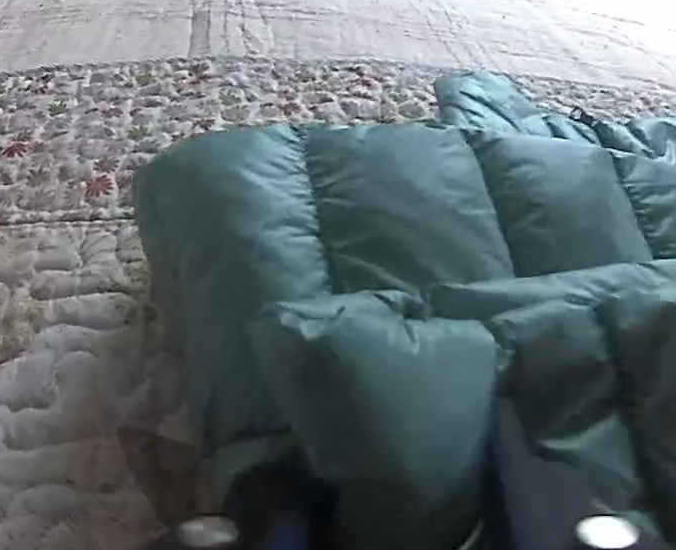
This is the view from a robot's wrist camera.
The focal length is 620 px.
Prompt: Let me know how far beyond the spot at (x=271, y=159) the spot at (x=16, y=309) sits along the viewing direction. No need to be exact.
Response: 42 mm

Prompt: What distance separates the teal puffer jacket at pixel (x=606, y=315) from the camera? No need to be exact.
Response: 131 mm

Prompt: Can you measure the teal puffer jacket at pixel (x=606, y=315) to the spot at (x=460, y=541)? No need to be exact.
Response: 63 mm

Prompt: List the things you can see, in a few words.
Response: Puffer jacket, quilted bedspread, gripper parts

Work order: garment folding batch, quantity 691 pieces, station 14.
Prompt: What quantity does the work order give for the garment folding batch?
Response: 691 pieces

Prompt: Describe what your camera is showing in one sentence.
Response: A shiny teal puffer jacket lies on a pale quilted bedspread with a band of floral print, with dark gripper parts at the bottom edge.

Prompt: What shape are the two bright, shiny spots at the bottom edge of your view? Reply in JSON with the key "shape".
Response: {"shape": "oval"}

